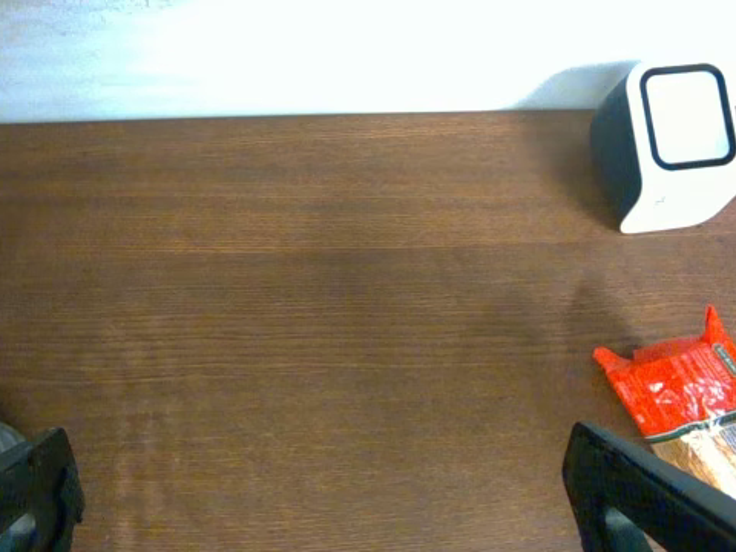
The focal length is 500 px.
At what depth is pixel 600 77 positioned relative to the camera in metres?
0.478

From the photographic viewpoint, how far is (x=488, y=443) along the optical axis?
37.6 centimetres

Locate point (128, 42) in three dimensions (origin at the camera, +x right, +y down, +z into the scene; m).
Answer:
(-0.198, -0.193, 0.393)

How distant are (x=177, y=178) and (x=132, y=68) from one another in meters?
0.101

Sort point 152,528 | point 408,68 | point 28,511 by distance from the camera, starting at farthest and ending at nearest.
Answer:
1. point 408,68
2. point 152,528
3. point 28,511

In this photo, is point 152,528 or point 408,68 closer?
point 152,528

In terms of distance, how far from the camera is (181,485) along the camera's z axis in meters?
0.343

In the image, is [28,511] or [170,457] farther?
[170,457]

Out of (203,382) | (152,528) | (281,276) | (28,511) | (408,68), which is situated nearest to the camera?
(28,511)

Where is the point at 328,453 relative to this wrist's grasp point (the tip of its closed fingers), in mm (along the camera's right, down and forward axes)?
(-20, 96, 267)

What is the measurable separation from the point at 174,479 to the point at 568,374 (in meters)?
0.308

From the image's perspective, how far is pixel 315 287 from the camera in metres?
0.413

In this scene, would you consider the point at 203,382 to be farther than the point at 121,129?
No

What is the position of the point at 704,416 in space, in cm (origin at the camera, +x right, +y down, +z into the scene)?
(23.0, 9.7, 36.0)

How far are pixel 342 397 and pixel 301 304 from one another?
83 mm

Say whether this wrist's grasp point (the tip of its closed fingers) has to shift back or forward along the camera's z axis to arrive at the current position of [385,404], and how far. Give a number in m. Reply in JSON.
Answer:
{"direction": "forward", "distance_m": 0.285}

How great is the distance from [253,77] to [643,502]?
17.47 inches

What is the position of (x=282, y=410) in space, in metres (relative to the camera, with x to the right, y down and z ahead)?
(-0.065, 0.101, 0.371)

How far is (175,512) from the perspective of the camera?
0.335 m

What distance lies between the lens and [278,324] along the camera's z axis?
39.7 cm

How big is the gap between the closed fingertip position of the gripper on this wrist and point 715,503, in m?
0.061

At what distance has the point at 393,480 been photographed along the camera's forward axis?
0.359m

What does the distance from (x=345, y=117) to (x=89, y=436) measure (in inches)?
14.03

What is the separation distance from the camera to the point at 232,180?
0.447 meters

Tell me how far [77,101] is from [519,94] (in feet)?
1.377

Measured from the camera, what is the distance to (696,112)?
0.420 m

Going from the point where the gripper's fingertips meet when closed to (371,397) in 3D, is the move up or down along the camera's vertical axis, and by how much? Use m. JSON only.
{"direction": "down", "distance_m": 0.059}
